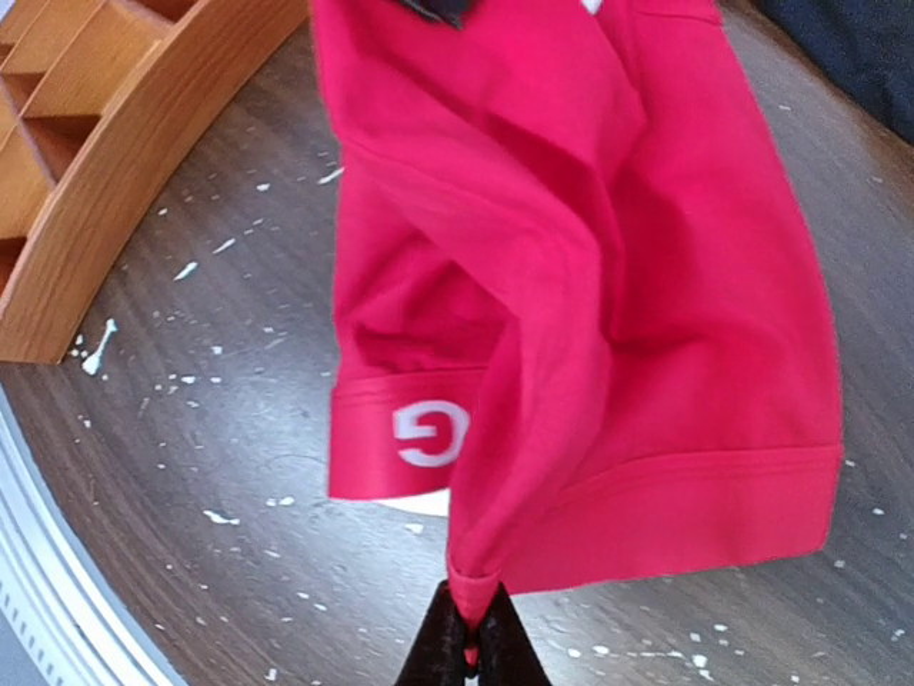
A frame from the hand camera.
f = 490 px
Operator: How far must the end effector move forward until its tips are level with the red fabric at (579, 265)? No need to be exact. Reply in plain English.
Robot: The approach depth from the fingertips to the red fabric at (579, 265) is about 2 in.
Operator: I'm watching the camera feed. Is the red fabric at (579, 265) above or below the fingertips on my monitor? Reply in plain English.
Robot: In the picture, the red fabric at (579, 265) is above the fingertips.
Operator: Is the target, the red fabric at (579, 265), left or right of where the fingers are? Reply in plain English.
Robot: Compared with the jaws, the red fabric at (579, 265) is off to the right.
